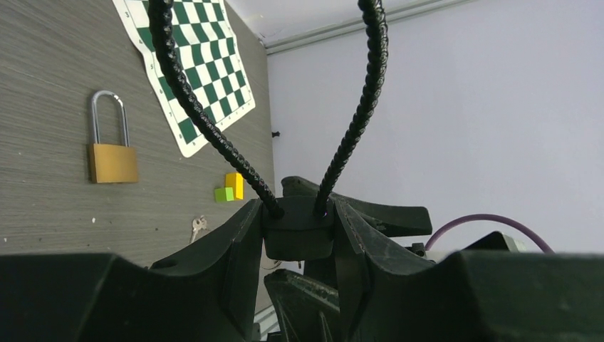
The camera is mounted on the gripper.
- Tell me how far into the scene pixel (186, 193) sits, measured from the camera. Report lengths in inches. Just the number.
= 19.6
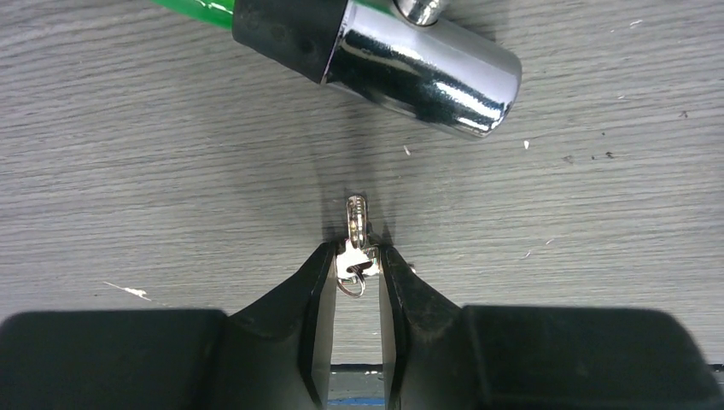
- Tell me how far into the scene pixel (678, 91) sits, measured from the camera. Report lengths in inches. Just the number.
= 3.6
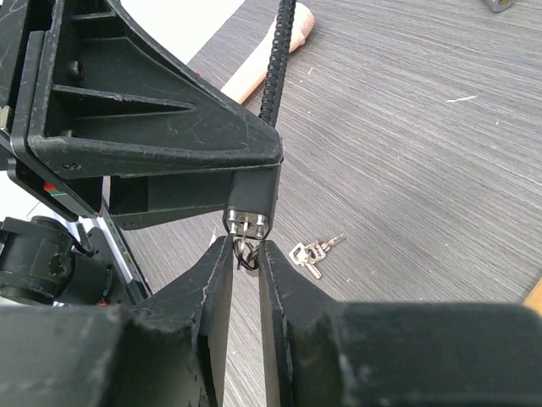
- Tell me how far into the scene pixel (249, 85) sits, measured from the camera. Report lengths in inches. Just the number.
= 19.0
